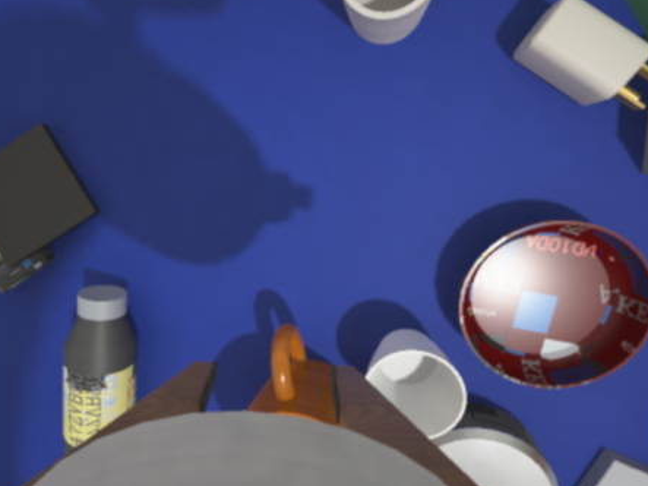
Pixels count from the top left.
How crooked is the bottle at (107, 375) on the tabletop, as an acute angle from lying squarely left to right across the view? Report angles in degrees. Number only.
81
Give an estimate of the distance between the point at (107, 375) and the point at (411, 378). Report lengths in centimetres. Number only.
19.6
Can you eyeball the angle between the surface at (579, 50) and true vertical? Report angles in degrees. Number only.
89
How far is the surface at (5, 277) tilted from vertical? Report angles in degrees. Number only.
89
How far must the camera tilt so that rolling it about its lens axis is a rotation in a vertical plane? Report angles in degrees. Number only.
77
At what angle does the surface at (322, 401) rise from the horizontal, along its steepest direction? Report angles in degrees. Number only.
87
